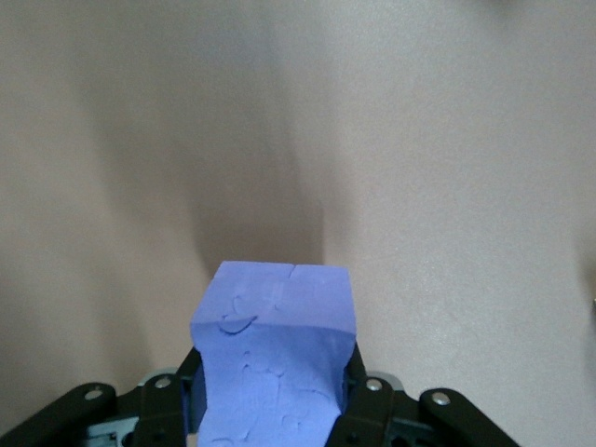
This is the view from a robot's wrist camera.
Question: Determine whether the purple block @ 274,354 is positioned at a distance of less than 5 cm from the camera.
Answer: no

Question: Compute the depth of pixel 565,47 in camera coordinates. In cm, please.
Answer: around 18.1 cm

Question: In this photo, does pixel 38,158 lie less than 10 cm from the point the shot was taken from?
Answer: no

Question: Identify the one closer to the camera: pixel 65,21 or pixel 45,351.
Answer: pixel 65,21

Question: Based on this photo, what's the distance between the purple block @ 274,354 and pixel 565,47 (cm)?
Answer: around 20.5 cm

